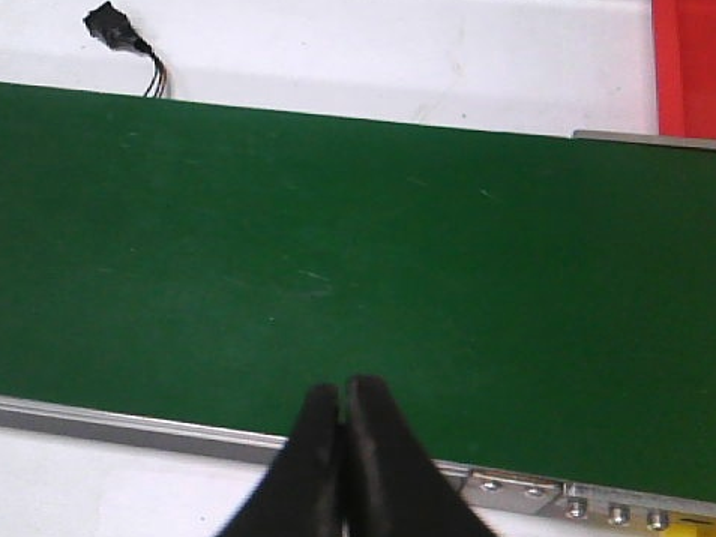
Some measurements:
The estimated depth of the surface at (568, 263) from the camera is 306mm.
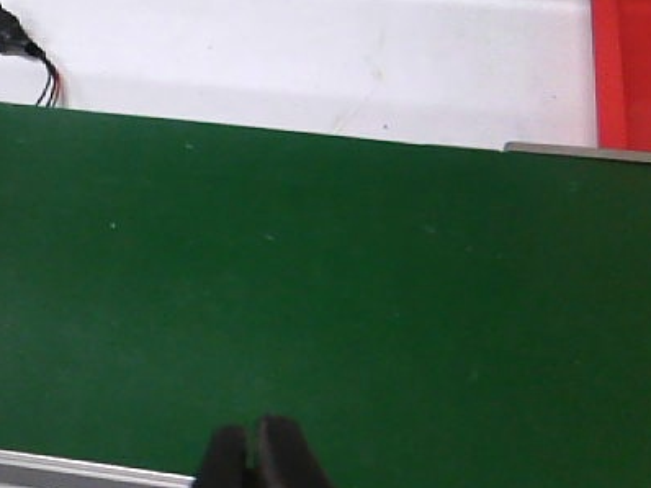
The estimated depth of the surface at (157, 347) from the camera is 294mm.
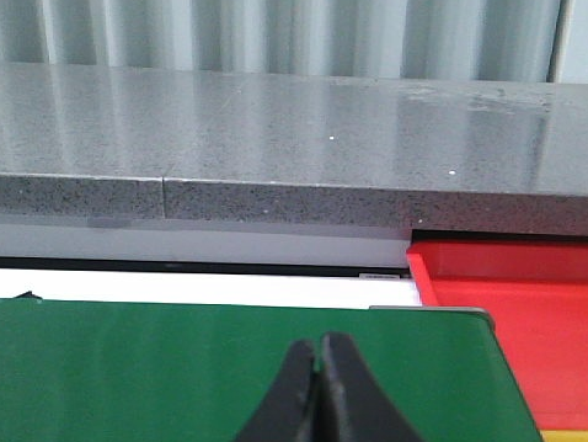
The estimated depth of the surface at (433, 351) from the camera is 344mm.
